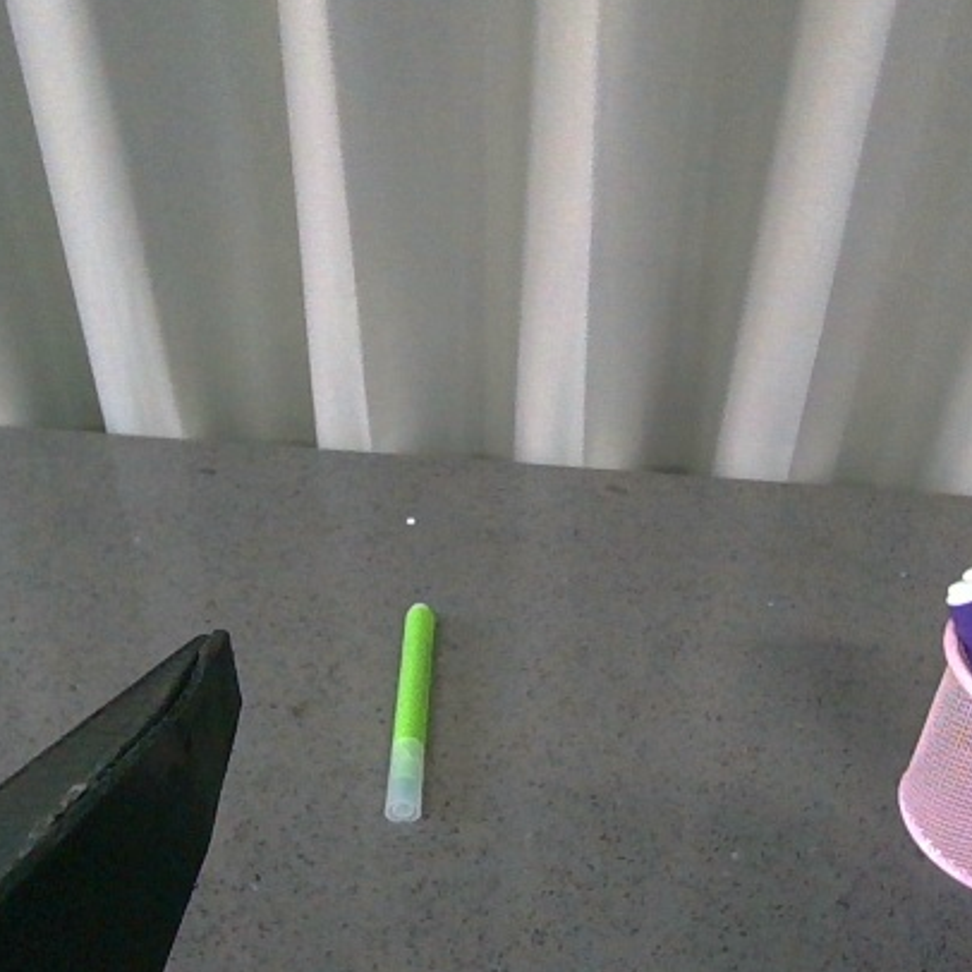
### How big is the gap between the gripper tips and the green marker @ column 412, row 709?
It's 37.7 centimetres.

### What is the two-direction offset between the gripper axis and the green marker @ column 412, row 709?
Move the gripper 6.3 centimetres to the left and 26.0 centimetres down.

